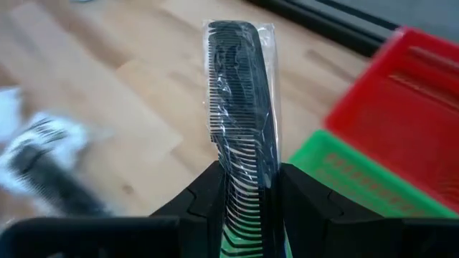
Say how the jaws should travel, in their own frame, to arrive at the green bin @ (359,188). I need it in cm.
8.8 centimetres to the right / 4.8 centimetres down / 5.4 centimetres forward
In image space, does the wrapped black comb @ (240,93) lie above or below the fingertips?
above
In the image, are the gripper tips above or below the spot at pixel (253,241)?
above
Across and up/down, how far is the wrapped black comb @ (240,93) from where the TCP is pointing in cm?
0.5 centimetres to the left / 3.4 centimetres up
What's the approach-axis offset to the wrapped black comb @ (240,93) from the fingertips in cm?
1.0 centimetres
